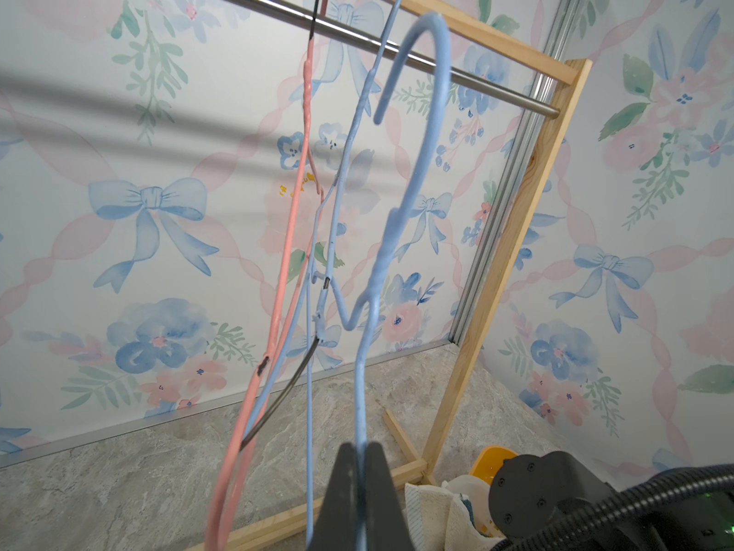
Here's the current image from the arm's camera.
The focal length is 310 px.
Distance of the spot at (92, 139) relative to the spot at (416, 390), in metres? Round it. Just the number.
0.74
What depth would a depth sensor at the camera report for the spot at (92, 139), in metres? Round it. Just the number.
0.39
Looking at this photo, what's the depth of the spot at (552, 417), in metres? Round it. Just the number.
0.80
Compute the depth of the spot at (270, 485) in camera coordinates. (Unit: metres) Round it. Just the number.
0.49
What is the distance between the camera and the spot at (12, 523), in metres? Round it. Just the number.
0.38
